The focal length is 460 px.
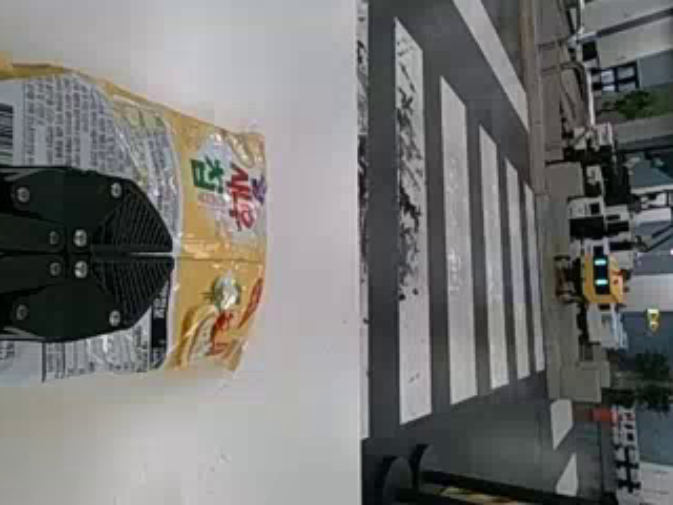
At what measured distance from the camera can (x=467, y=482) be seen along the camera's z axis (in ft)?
7.591

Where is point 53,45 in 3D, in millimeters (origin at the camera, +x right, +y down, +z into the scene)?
(-173, -127, 267)

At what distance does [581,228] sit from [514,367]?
4909 millimetres

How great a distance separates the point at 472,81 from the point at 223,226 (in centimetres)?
413.4

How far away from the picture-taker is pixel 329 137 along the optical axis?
52.7 cm

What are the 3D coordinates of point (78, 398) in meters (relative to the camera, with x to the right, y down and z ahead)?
(-0.152, 0.086, 0.261)

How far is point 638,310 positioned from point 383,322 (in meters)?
11.673

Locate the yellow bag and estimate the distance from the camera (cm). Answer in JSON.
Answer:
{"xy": [223, 194], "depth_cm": 28.5}

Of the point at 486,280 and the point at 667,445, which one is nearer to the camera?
the point at 486,280

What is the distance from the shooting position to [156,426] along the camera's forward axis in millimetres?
303

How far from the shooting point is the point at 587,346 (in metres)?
8.684

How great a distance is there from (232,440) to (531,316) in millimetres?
5390

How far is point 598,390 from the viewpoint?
5.627m

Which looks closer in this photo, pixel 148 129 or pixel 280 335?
pixel 148 129

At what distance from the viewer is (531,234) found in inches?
218.35

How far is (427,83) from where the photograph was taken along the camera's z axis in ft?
9.948

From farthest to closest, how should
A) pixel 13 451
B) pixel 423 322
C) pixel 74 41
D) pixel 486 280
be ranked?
pixel 486 280, pixel 423 322, pixel 74 41, pixel 13 451

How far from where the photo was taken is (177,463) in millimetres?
315
